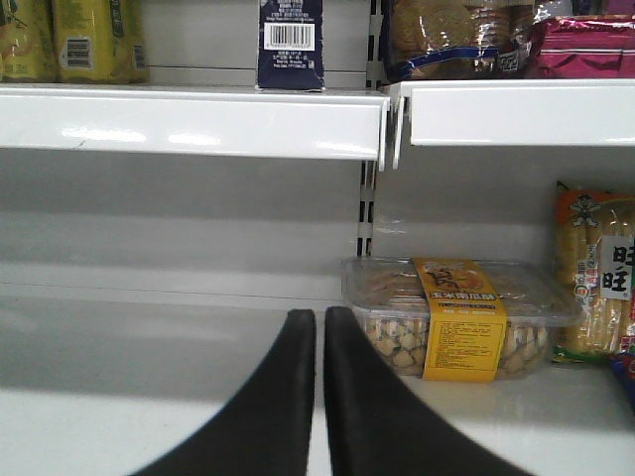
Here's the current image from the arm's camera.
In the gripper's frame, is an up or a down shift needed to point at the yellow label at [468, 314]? Down.
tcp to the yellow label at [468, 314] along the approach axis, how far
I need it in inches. 12.0 inches.
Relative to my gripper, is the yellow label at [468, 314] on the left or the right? Right.
